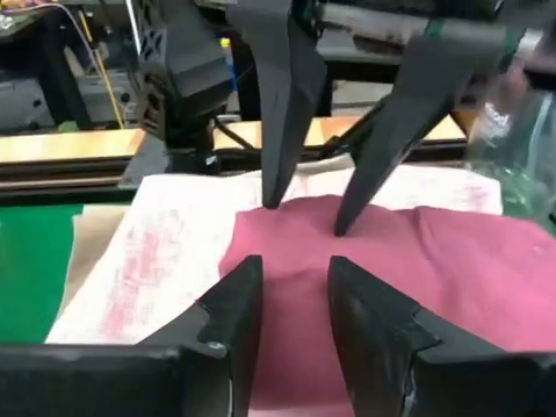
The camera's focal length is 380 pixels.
Estimate the distance between the camera and the point at column 70, row 320. In cm, please. A rough figure will do. Just the number. -> 15
Estimate the distance between the camera and the point at column 326, row 311. In cm, please. A rough figure will do. Just the number. -> 11
Estimate the distance between the camera and the point at column 29, row 186. In cm, please. A rough figure will do. Just the number. -> 44
Estimate the distance between the camera and the point at column 368, row 177. In cm, please. A rough figure will do. Just the number. -> 14
Estimate the distance between the camera and the point at column 409, row 266. In cm, please. A rough figure will do. Just the number. -> 13
